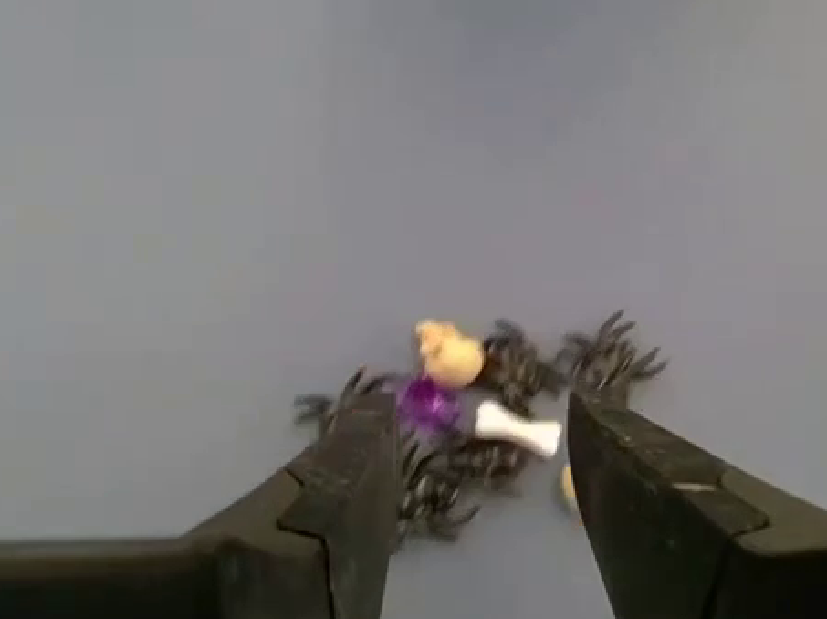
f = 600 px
Query: How much does the wrist need to advance for the fingertips to be even with the dark spider near 605,366? Measure in cm. No need to be exact.
Result: 7
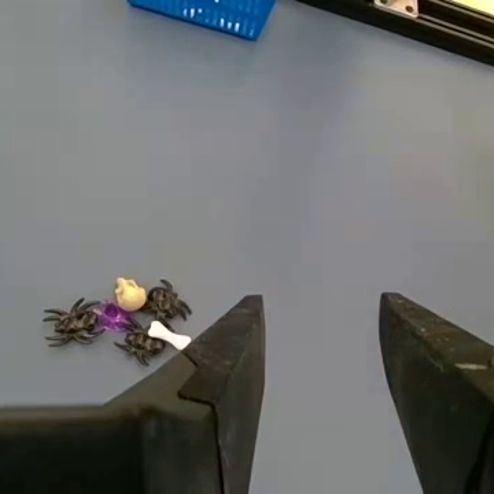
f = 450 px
Query: How much does the wrist need to advance for the fingertips to be even with the dark spider near 163,303? Measure in cm. No need to be exact.
Result: 14
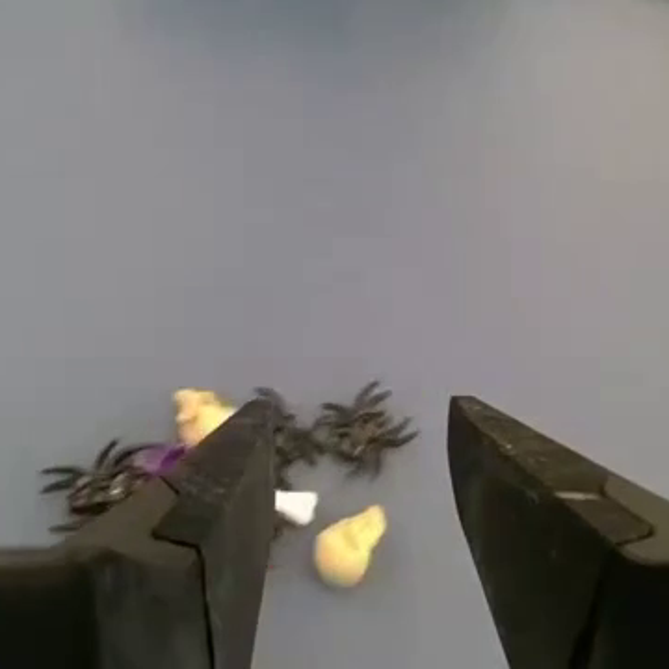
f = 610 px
Query: How much does the wrist need to advance for the fingertips to be even with the dark spider near 359,433? Measure in cm. No need to be exact.
Result: 7
